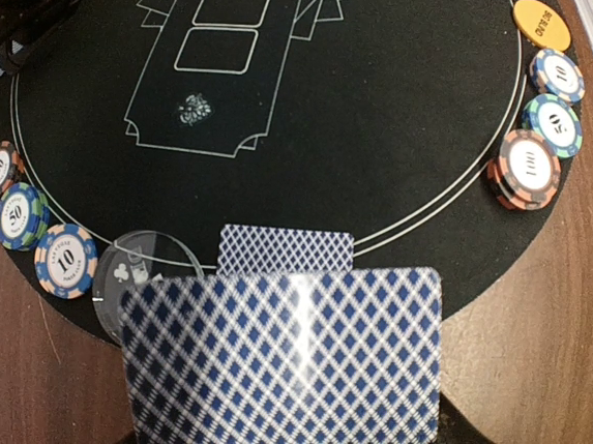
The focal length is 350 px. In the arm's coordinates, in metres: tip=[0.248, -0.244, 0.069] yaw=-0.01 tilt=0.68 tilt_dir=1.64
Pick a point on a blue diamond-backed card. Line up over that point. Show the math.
Blue diamond-backed card: at (280, 358)
Where the gripper would land: (306, 386)
Gap right in the picture ≈ -0.001 m
Gap up in the picture ≈ 0.017 m
Picture right, in the arm's axes = (cos(yaw), sin(yaw)) = (cos(-0.01), sin(-0.01)) = (1.000, -0.010)
Picture up, in the arm's axes = (-sin(yaw), cos(yaw)) = (0.010, 1.000)
Move = gap right × picture right + gap up × picture up = -0.001 × (1.000, -0.010) + 0.017 × (0.010, 1.000) = (-0.001, 0.017) m
New position = tip + move = (0.248, -0.244) + (-0.001, 0.017) = (0.247, -0.227) m
Length of the move = √((-0.001)² + 0.017²) = 0.017 m
Lined up before moving (within 0.02 m)? 0.017 < 0.02, so yes
